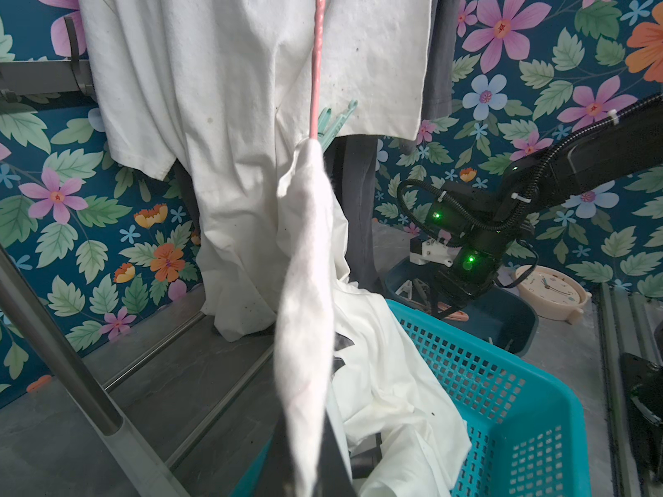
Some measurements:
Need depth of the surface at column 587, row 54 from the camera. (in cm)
55.8
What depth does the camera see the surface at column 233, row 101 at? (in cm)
32.7
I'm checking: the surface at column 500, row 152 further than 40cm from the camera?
yes
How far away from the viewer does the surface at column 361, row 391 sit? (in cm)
38.1
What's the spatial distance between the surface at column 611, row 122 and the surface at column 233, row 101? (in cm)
42.2
